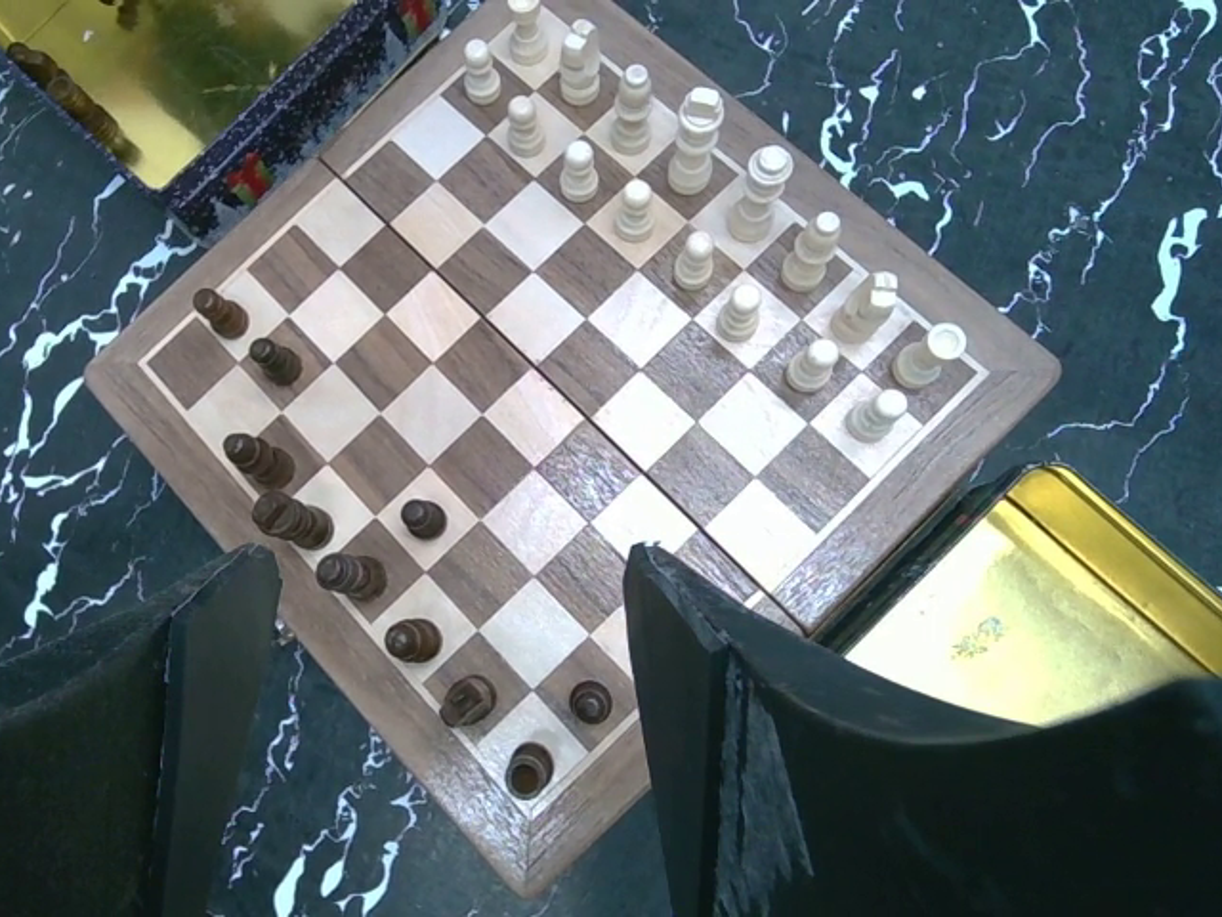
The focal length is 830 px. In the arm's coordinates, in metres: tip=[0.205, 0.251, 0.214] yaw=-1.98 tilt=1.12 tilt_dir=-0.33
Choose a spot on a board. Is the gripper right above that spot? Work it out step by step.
Board: at (524, 390)
Going straight down, the gripper lands at: (537, 618)
Error right in the image ≈ -0.003 m
Error up in the image ≈ 0.090 m
Image right, in the arm's axes = (cos(yaw), sin(yaw)) = (cos(-1.98), sin(-1.98)) = (-0.398, -0.917)
Image up, in the arm's axes = (-sin(yaw), cos(yaw)) = (0.917, -0.398)
Move = error right · image right + error up · image up = -0.003 · (-0.398, -0.917) + 0.090 · (0.917, -0.398) = (0.084, -0.033) m
Target = tip + move = (0.205, 0.251) + (0.084, -0.033) = (0.289, 0.218) m
Length of the move = √(0.084² + (-0.033)²) = 0.090 m
Lined up (within 0.02 m)? 0.090 ≥ 0.02, so no
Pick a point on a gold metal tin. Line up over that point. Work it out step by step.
Gold metal tin: at (174, 71)
Going straight down, the gripper lands at: (537, 618)
Error right in the image ≈ -0.176 m
Error up in the image ≈ 0.273 m
Image right, in the arm's axes = (cos(yaw), sin(yaw)) = (cos(-1.98), sin(-1.98)) = (-0.398, -0.917)
Image up, in the arm's axes = (-sin(yaw), cos(yaw)) = (0.917, -0.398)
Move = error right · image right + error up · image up = -0.176 · (-0.398, -0.917) + 0.273 · (0.917, -0.398) = (0.320, 0.053) m
Target = tip + move = (0.205, 0.251) + (0.320, 0.053) = (0.525, 0.304) m
Length of the move = √(0.320² + 0.053²) = 0.324 m
Lined up to begin with (within 0.02 m)? 0.324 ≥ 0.02, so no
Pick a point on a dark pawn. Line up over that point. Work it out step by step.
Dark pawn: at (264, 463)
Going straight down, the gripper lands at: (537, 618)
Error right in the image ≈ -0.101 m
Error up in the image ≈ 0.059 m
Image right, in the arm's axes = (cos(yaw), sin(yaw)) = (cos(-1.98), sin(-1.98)) = (-0.398, -0.917)
Image up, in the arm's axes = (-sin(yaw), cos(yaw)) = (0.917, -0.398)
Move = error right · image right + error up · image up = -0.101 · (-0.398, -0.917) + 0.059 · (0.917, -0.398) = (0.094, 0.069) m
Target = tip + move = (0.205, 0.251) + (0.094, 0.069) = (0.299, 0.320) m
Length of the move = √(0.094² + 0.069²) = 0.117 m
Lined up to begin with (within 0.02 m)? 0.117 ≥ 0.02, so no
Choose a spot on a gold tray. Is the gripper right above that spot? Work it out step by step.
Gold tray: at (1056, 616)
Going straight down, the gripper lands at: (537, 618)
Error right in the image ≈ 0.196 m
Error up in the image ≈ -0.002 m
Image right, in the arm's axes = (cos(yaw), sin(yaw)) = (cos(-1.98), sin(-1.98)) = (-0.398, -0.917)
Image up, in the arm's axes = (-sin(yaw), cos(yaw)) = (0.917, -0.398)
Move = error right · image right + error up · image up = 0.196 · (-0.398, -0.917) + (-0.002) · (0.917, -0.398) = (-0.080, -0.179) m
Target = tip + move = (0.205, 0.251) + (-0.080, -0.179) = (0.125, 0.072) m
Length of the move = √((-0.080)² + (-0.179)²) = 0.196 m
Lined up (within 0.02 m)? 0.196 ≥ 0.02, so no
